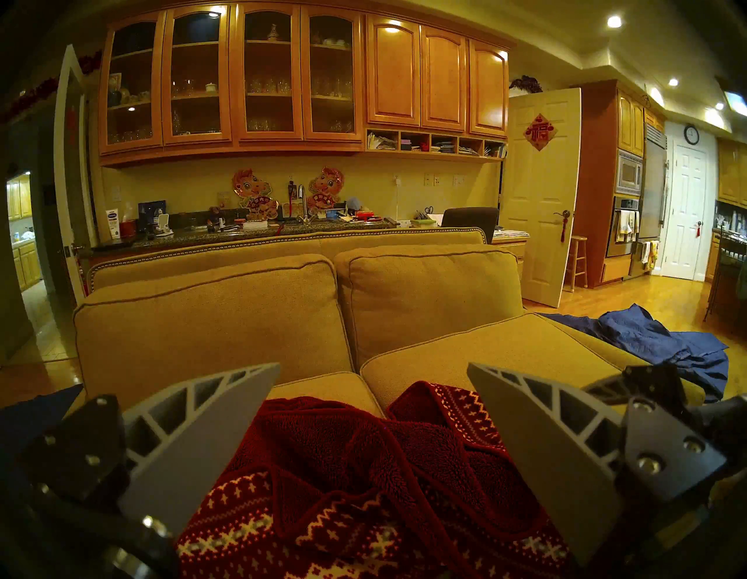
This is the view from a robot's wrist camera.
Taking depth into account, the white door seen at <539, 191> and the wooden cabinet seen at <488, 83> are 106.5 cm apart.
